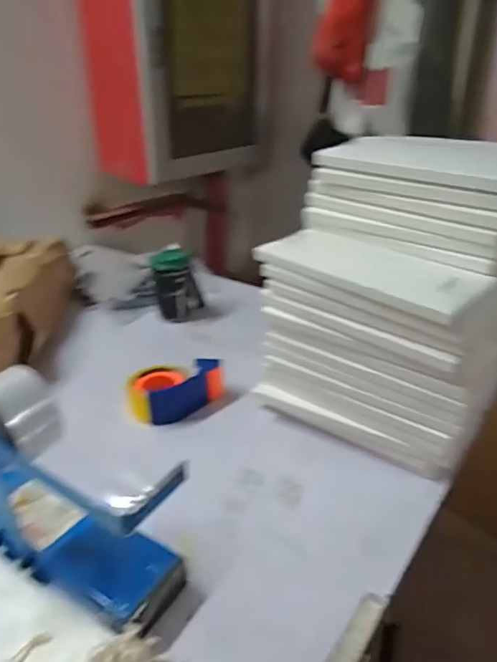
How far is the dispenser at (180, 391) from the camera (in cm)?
80.8
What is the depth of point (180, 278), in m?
1.041
